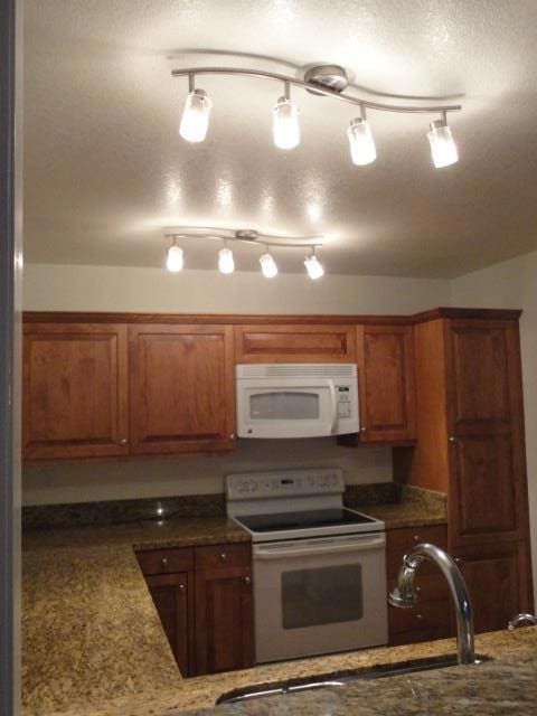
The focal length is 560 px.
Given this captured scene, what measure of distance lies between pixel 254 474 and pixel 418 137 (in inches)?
90.6

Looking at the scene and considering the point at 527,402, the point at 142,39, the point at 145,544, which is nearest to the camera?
the point at 142,39

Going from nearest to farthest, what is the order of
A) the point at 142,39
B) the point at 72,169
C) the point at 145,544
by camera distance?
the point at 142,39, the point at 72,169, the point at 145,544

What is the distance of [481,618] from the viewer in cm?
315

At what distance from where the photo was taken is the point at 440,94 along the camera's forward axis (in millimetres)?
1521

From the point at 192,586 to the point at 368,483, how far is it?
1.42 meters

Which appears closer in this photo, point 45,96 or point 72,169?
point 45,96

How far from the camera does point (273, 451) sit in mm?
3623

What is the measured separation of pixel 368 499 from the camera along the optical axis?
375 centimetres

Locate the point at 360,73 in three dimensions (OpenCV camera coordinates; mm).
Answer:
(230, -710, 1408)

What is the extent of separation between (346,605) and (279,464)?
0.93 m

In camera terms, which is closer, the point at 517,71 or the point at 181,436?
the point at 517,71

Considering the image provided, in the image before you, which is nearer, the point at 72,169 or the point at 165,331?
the point at 72,169

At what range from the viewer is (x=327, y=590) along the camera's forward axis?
120 inches

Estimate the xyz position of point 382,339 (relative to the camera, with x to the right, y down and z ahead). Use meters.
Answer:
(0.71, -0.11, 3.52)

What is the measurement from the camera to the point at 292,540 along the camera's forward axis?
2988mm

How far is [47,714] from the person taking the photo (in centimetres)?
117

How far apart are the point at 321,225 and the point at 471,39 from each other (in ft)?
4.66

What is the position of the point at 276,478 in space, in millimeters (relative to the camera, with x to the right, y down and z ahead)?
(53, 753, 3533)

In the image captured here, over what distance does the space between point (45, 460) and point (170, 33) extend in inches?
91.6

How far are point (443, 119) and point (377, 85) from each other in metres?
0.24

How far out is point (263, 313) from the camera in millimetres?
3557

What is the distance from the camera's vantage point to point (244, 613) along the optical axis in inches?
115
